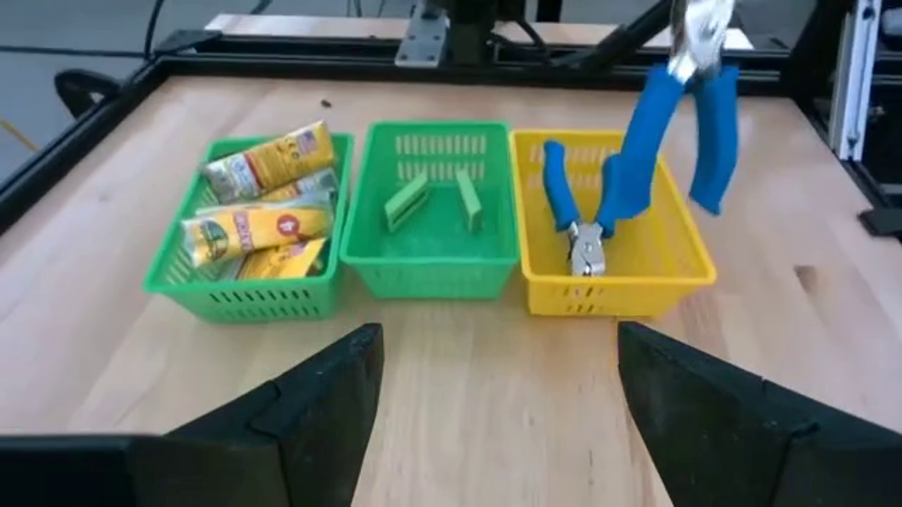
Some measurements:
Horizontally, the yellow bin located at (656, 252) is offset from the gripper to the right.
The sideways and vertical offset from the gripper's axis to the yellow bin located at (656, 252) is 13.4 centimeters right and 5.3 centimeters down.
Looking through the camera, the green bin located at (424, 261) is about 27.7 centimeters away.
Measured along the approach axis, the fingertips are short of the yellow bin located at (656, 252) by 21.4 centimeters.
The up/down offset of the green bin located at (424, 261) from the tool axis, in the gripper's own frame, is 4.1 centimeters down.
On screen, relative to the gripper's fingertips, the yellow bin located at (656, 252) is higher.
